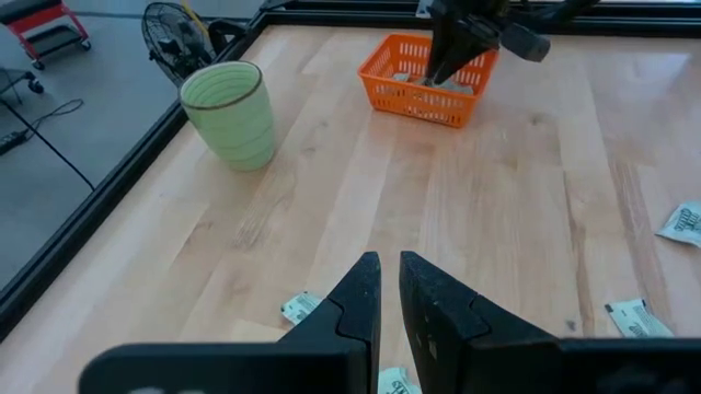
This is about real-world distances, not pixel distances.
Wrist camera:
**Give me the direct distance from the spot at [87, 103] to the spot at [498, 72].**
~2.622 m

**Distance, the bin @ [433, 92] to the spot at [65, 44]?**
~3.392 m

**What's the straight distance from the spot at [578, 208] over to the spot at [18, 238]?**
~2.126 m

